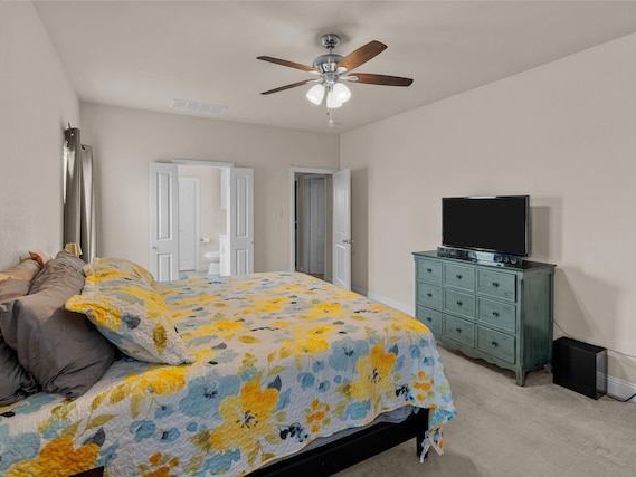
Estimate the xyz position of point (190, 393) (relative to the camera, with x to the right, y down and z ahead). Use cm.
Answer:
(-51, 62, 149)

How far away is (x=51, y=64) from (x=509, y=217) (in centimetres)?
398

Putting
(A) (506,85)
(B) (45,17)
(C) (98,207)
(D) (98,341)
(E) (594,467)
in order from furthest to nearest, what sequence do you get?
1. (C) (98,207)
2. (A) (506,85)
3. (B) (45,17)
4. (E) (594,467)
5. (D) (98,341)

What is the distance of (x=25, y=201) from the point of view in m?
2.21

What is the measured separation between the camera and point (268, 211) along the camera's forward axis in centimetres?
576

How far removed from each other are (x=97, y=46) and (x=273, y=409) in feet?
9.96

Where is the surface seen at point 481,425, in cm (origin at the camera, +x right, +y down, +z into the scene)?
(109, 125, 249)

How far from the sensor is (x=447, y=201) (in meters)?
4.02

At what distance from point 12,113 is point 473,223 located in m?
3.65

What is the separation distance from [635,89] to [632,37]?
387 millimetres

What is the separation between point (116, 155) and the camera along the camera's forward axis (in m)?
4.71

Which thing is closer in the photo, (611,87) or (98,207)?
(611,87)

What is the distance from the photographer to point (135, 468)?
1.39m

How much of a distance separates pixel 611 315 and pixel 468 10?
2514mm

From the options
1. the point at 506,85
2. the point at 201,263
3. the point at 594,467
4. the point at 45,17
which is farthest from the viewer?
the point at 201,263

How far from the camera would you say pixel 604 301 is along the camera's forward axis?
9.71 feet

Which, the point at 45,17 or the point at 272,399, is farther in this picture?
the point at 45,17

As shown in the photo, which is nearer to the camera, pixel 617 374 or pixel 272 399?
pixel 272 399

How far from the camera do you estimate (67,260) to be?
2.23m

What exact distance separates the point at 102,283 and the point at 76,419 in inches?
29.4

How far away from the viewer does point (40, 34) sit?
2554 mm

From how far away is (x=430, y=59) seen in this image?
10.5 feet

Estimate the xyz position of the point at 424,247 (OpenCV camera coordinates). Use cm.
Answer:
(134, 11, 469)
